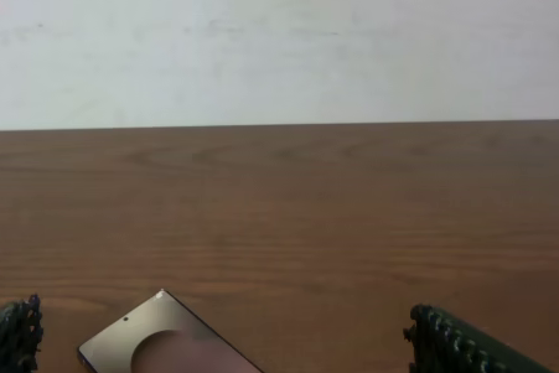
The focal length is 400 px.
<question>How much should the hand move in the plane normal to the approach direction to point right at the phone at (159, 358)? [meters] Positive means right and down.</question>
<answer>-0.050, 0.149</answer>
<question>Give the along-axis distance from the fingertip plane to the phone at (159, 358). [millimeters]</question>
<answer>117</answer>
